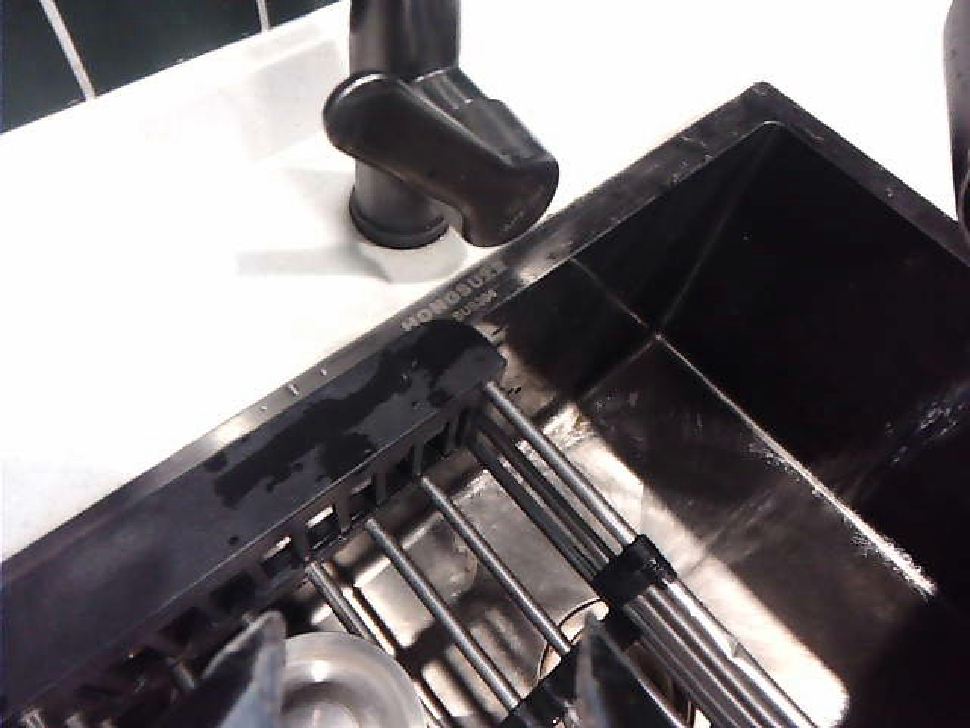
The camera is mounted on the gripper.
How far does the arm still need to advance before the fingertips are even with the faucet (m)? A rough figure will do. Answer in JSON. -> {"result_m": 0.13}
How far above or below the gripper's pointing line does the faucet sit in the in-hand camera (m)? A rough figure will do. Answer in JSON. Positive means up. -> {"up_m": 0.04}
